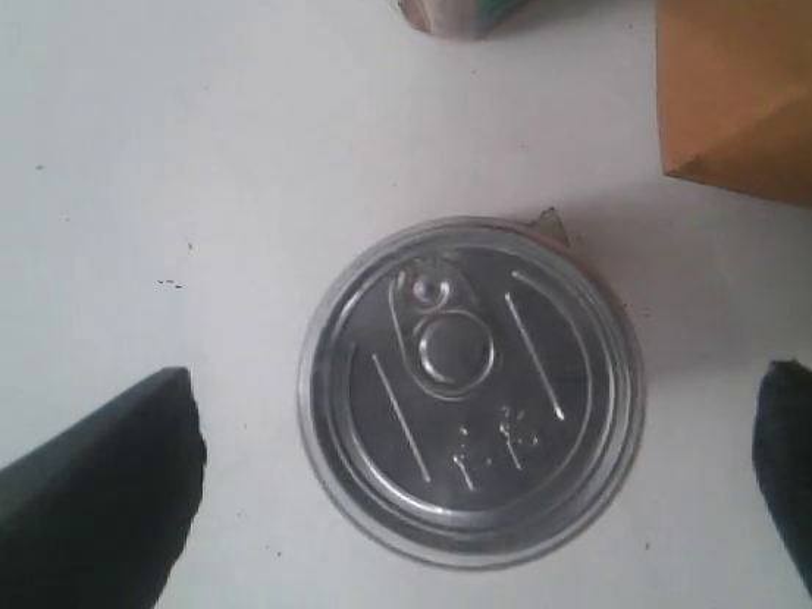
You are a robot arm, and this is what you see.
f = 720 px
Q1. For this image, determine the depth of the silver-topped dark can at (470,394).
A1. 15.4 cm

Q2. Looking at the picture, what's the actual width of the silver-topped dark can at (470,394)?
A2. 7.3 cm

